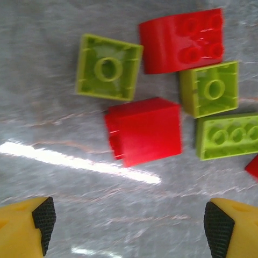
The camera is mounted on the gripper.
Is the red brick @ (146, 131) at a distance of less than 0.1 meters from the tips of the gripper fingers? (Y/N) Y
